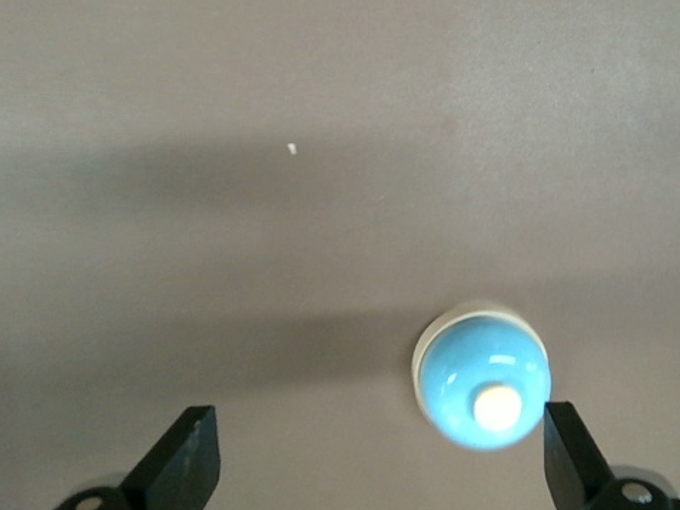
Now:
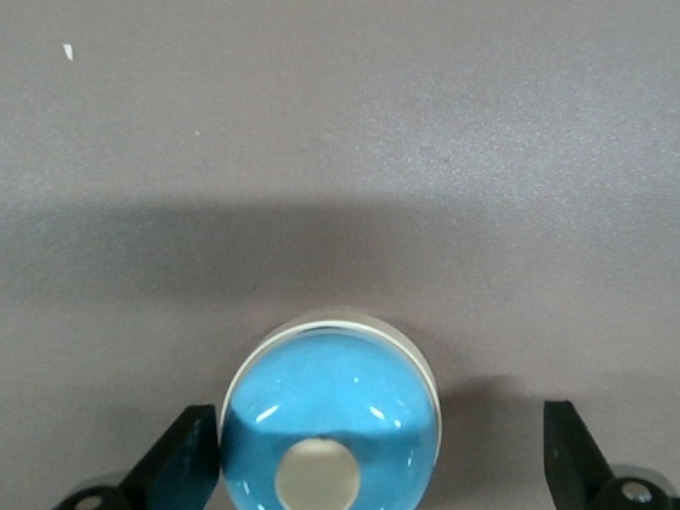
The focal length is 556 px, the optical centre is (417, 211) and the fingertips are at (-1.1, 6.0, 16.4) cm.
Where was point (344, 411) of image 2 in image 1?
[504, 368]
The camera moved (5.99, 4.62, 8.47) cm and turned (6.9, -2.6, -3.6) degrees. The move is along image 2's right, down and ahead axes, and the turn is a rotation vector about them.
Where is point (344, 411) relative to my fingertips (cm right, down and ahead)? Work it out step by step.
Match in image 1: (504, 368)
Lens distortion: small
Corrected for the turn = (504, 368) rotated by (-6.9, 2.6, 3.6) degrees = (522, 451)
Parallax in x = 522 - 344 = 178 px
Pixels from centre = 522 - 417 = 105 px
Depth = (focal length · move right - pixels from centre · move ahead) / parallax = (556 · 5.99 - 105 · 8.47) / 178 = (3330.44 - 889.35) / 178 = 2441.09 / 178 = 13.7 cm
Right of the camera = (x - centre x) · depth / focal length = (344 - 417) · 13.7 / 556 = -1.8 cm
Down from the camera = (y - centre y) · depth / focal length = (411 - 211) · 13.7 / 556 = 4.9 cm
Offset = (right, down, depth) - fingertips = (-1.8, 4.9, 13.7) - (-1.1, 6.0, 16.4) = (-0.7, -1.1, -2.7) cm
Between the fingers? maybe
